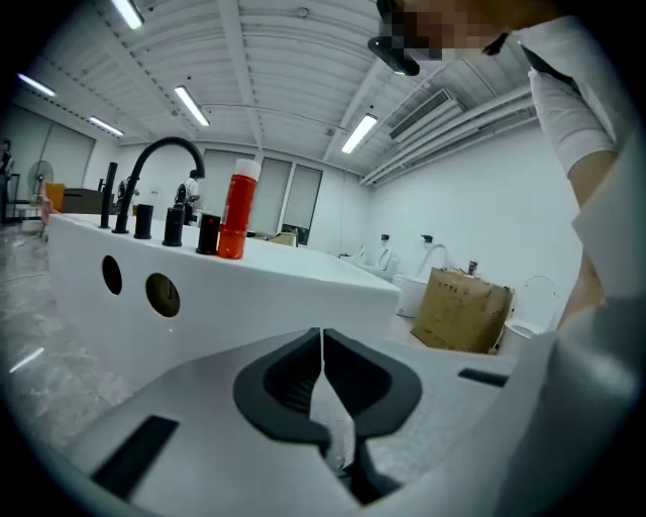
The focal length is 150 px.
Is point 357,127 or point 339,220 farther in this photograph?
point 339,220

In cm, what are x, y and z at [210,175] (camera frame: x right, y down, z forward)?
(-299.4, -217.7, 323.4)

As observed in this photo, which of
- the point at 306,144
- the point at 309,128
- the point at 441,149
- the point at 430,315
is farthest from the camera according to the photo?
the point at 306,144

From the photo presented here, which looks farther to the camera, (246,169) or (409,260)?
(409,260)

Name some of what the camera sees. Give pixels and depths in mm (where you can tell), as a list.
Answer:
- black faucet (129, 190)
- white bathtub (213, 294): 286 mm
- red bottle (239, 207): 286 mm

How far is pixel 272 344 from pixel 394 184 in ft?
13.09

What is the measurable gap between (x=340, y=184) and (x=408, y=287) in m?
3.48

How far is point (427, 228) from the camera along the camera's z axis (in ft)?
7.38

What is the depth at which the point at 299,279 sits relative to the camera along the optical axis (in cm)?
32.0

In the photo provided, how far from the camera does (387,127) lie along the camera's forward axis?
2140 millimetres

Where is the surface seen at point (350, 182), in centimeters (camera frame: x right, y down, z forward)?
(80.9, -216.7, 413.2)

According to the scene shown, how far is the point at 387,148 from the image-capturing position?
275.5 cm

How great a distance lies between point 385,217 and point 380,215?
0.27 metres

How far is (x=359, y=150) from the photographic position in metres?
3.11

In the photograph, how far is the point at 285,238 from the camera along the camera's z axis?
100.29 inches

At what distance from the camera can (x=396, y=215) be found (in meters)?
3.12

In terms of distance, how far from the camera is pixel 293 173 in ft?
12.37

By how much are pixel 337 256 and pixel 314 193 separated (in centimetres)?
190.5
